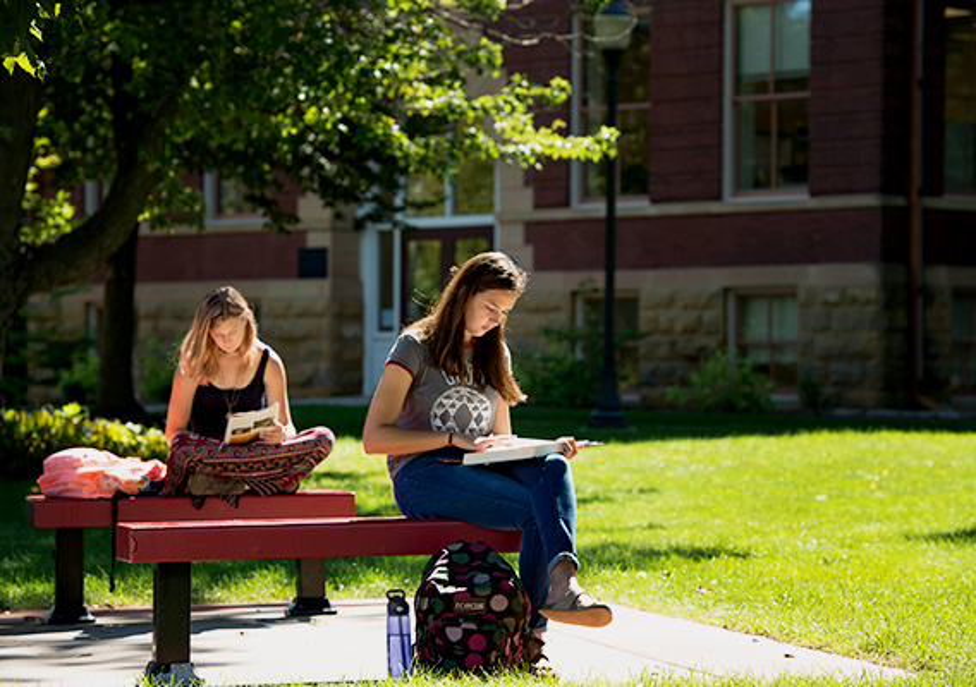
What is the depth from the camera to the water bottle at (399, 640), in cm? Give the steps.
Edges: (395, 588), (400, 679)
Real size parallel to the image plane ≈ 34.6 cm
Size in pixels = √((400 − 395)² + (679 − 588)²) = 91 px
Focal length ≈ 2730 px
Depth = focal length × real size ÷ size in pixels = 2730 × 34.6 ÷ 91 = 1038.0 cm
